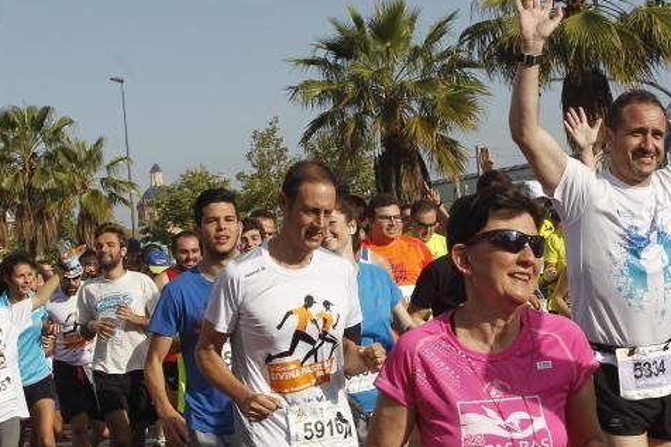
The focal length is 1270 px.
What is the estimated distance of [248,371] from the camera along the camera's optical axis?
16.2 feet

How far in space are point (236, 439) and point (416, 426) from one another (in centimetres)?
177

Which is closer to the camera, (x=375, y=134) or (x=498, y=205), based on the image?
(x=498, y=205)

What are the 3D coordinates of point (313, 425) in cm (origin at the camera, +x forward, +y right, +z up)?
(485, -8, -77)

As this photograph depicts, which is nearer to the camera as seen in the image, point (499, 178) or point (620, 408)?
point (499, 178)

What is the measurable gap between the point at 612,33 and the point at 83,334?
11402 millimetres

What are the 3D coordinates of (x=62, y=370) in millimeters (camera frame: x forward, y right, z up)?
(10485, -2238, -1204)

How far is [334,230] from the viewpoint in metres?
6.26

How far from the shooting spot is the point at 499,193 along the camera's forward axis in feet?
10.6

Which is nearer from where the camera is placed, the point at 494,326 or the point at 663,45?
the point at 494,326

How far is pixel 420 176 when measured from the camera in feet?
81.9

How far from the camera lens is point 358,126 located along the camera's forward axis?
25628 millimetres

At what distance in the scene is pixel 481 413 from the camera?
3.08 metres

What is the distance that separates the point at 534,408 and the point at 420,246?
629 cm

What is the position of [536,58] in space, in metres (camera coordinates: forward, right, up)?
(4.32, 0.68, 0.56)

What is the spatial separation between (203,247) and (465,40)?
672 inches

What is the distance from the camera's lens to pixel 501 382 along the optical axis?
3.12 meters

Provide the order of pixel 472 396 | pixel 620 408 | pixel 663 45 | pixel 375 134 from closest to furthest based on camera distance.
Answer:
pixel 472 396
pixel 620 408
pixel 663 45
pixel 375 134

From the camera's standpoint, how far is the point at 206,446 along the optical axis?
566 cm

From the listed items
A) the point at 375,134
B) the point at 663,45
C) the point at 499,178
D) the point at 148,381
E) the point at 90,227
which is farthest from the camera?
the point at 90,227

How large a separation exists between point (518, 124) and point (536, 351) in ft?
4.66

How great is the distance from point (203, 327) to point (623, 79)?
14847 millimetres

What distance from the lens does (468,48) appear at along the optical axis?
74.8 ft
